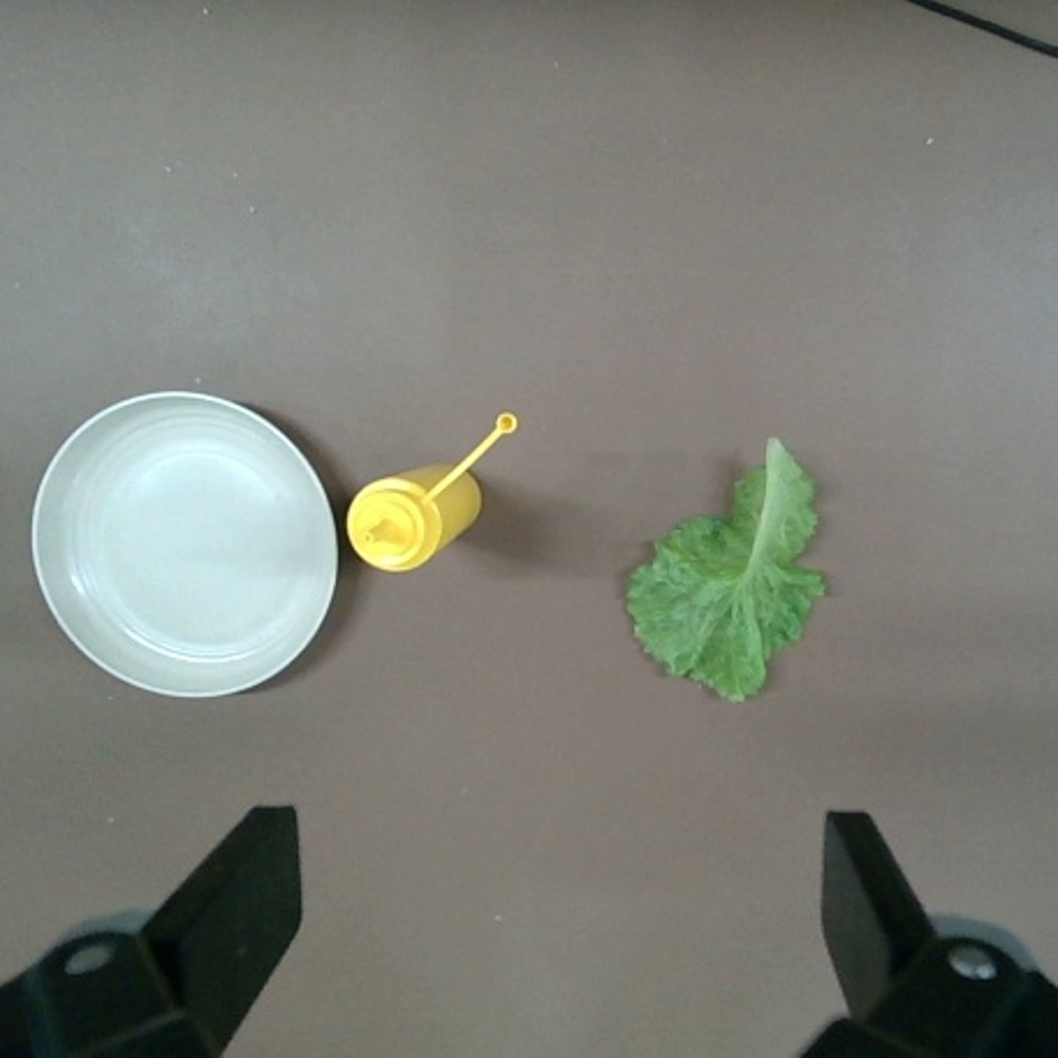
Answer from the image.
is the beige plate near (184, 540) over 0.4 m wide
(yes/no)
No
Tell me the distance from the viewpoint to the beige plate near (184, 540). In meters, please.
0.59 m
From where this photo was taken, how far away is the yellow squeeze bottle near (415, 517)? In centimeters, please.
44 cm
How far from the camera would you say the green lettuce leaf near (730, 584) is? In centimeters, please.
57 cm
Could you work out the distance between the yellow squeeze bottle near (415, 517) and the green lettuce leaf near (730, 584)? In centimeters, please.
22 cm
